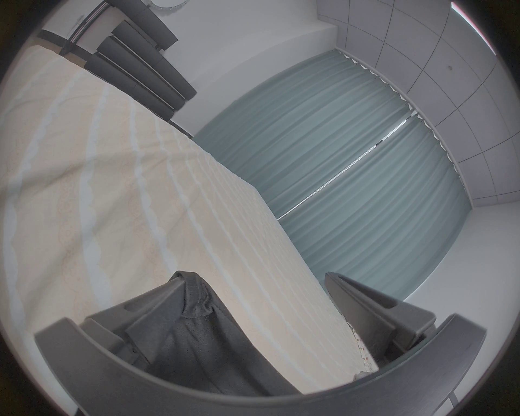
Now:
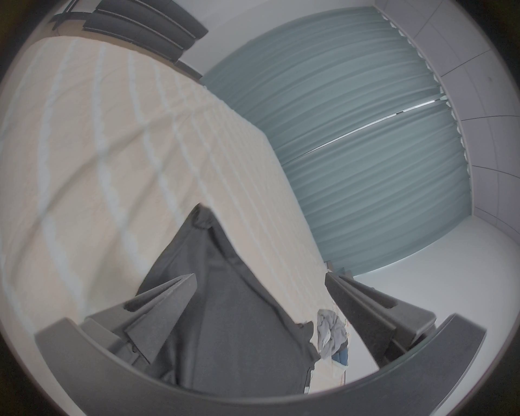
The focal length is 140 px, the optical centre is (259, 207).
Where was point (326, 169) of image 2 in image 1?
[323, 215]
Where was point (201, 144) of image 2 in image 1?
[175, 195]
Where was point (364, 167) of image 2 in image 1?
[361, 204]
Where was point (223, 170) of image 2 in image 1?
[207, 232]
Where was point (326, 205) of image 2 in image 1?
[330, 253]
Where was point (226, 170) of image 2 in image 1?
[212, 231]
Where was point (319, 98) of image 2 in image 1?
[303, 148]
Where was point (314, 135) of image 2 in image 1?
[305, 184]
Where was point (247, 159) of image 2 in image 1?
[240, 216]
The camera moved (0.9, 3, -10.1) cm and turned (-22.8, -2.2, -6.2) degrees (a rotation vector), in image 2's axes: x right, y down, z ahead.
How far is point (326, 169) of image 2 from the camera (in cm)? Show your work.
In image 1: (323, 215)
Lens distortion: too large to triangulate
Depth by eye ≈ 133.8 cm
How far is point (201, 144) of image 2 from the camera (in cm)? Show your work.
In image 1: (175, 195)
Lens distortion: too large to triangulate
Depth by eye ≈ 28.7 cm
